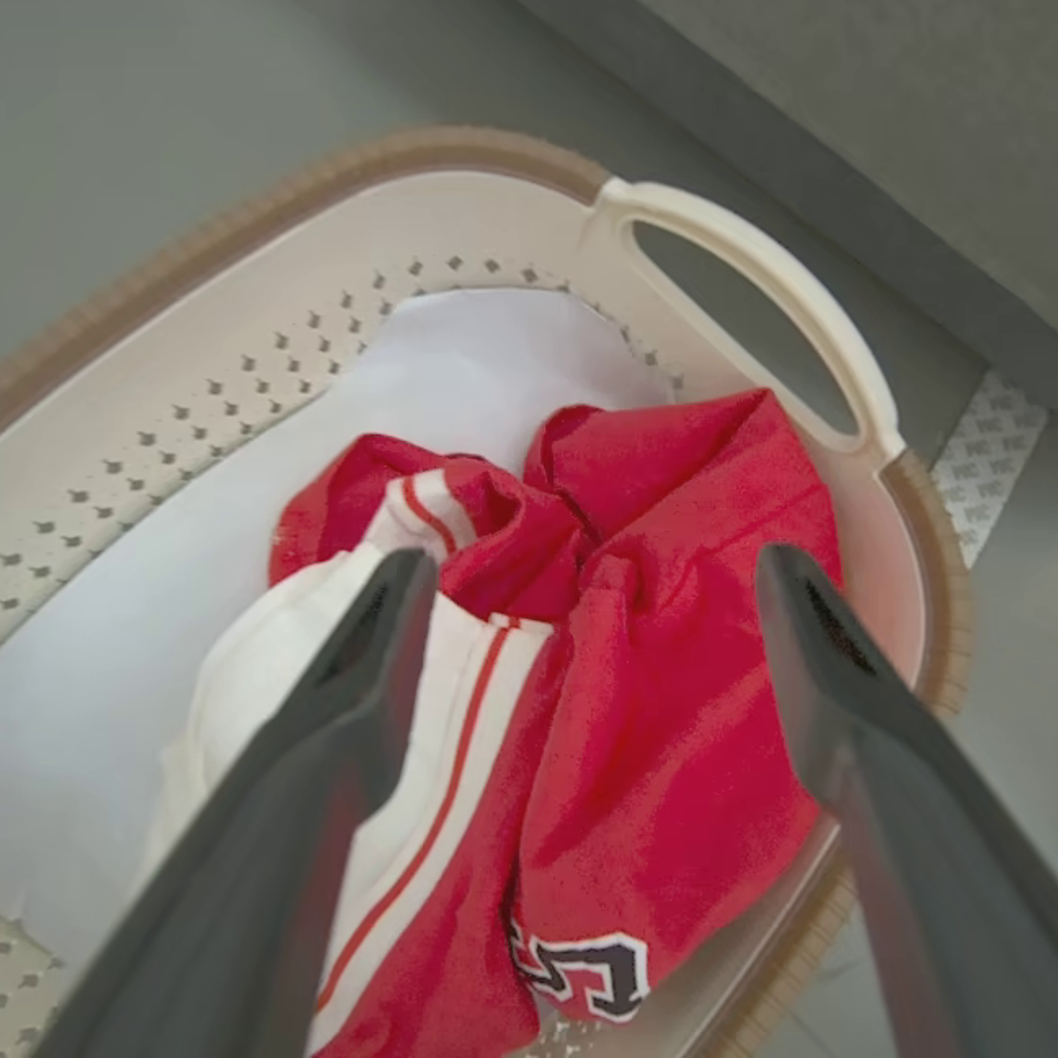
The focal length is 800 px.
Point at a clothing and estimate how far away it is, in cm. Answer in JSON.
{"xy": [569, 851], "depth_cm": 19.4}
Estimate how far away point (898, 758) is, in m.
0.074
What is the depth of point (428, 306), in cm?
29.4
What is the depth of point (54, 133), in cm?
38.1
